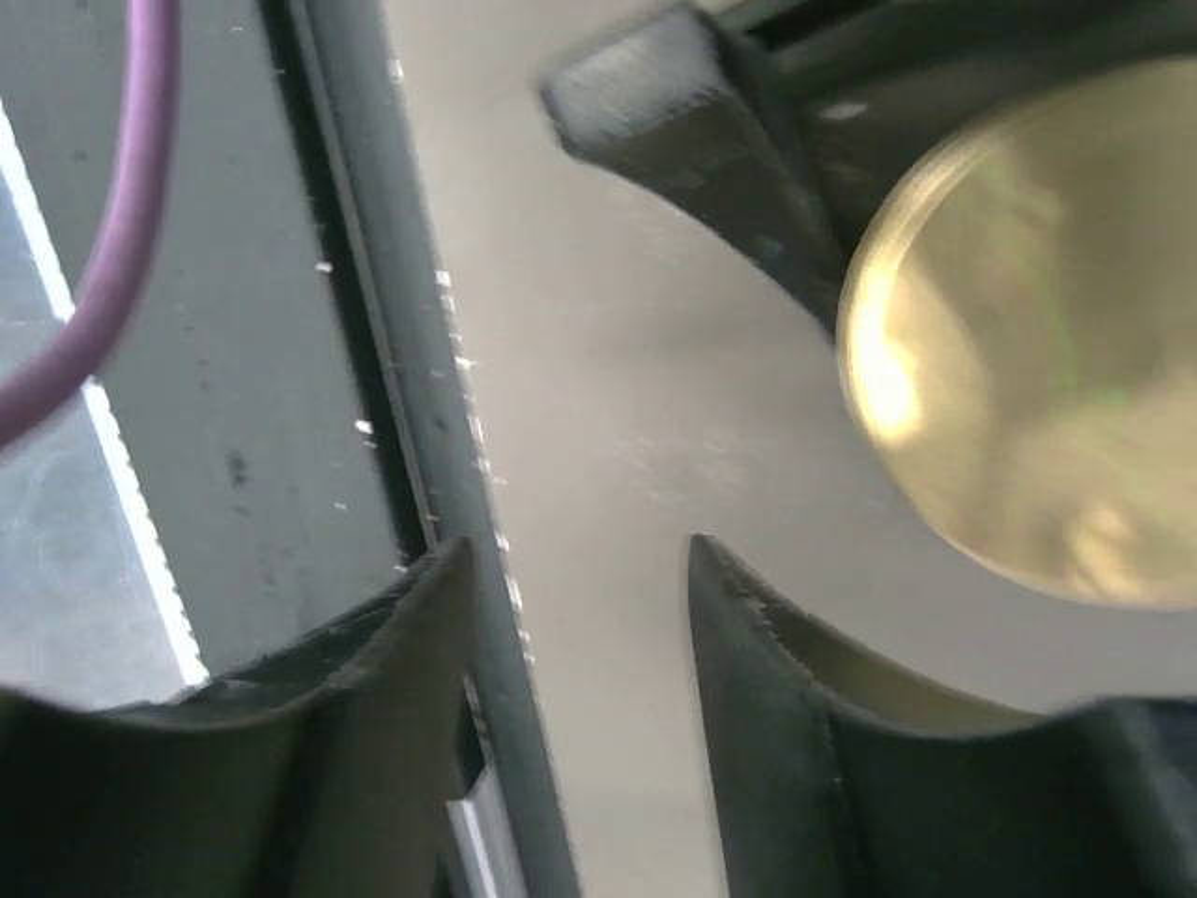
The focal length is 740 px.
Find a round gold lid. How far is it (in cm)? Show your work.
Position in the image: (1020, 309)
Edges: (1017, 109), (1017, 580)
Apparent size = 580 - 109 = 471 px
Real size ≈ 7.4 cm
Distance from the camera = focal length × real size / apparent size = 740 × 7.4 / 471 = 11.6 cm
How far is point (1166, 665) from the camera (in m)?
0.183
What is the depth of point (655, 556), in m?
0.224
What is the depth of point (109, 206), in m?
0.251
